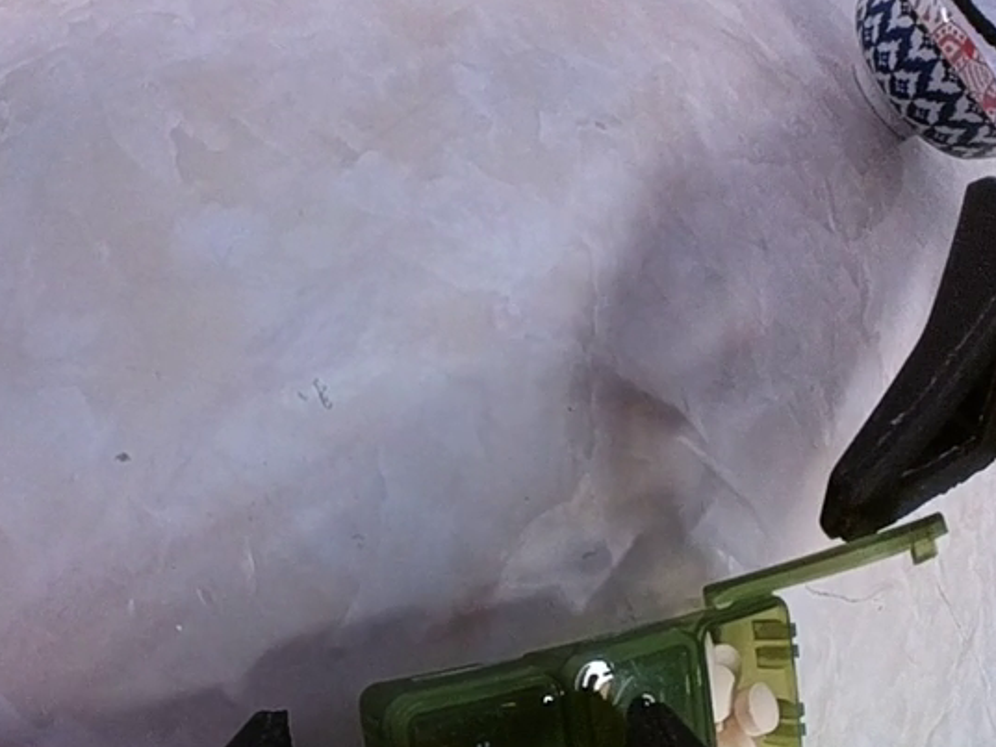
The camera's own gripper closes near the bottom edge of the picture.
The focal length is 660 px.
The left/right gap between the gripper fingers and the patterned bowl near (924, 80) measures 20.3 cm to the right.
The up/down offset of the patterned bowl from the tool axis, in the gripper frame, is 12.7 cm up.
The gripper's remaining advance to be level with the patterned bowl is 18.2 cm.
